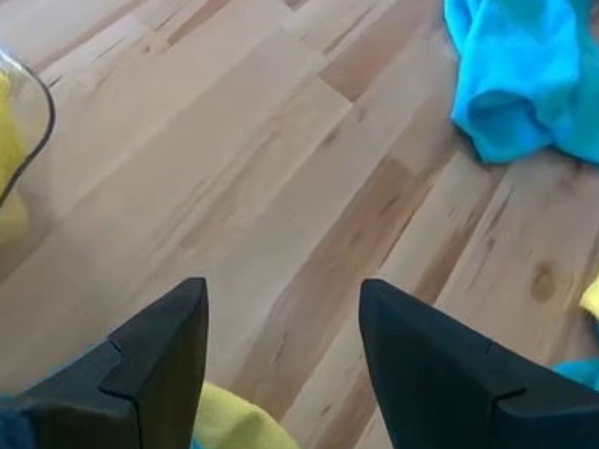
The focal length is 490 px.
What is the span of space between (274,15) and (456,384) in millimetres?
398

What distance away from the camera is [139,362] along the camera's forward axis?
0.215 feet

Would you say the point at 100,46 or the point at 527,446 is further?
the point at 100,46

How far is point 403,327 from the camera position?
0.084 m

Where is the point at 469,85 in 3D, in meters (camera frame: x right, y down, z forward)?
(0.140, -0.116, 0.423)

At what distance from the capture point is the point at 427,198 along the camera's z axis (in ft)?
1.264

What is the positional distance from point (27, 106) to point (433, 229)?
0.298m

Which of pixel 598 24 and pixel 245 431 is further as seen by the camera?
pixel 598 24

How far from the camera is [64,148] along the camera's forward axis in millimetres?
303

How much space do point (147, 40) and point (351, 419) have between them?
11.88 inches

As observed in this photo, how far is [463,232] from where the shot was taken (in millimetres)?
384

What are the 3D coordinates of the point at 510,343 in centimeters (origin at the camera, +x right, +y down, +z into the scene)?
(14.5, 8.3, 35.7)

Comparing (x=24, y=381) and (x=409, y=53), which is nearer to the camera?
(x=24, y=381)

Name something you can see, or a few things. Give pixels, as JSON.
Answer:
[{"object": "clear basket", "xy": [38, 102]}]

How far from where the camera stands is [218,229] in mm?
318

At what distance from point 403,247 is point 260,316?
0.119m

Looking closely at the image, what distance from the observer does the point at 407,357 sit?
8.3cm

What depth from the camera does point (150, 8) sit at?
1.220 feet
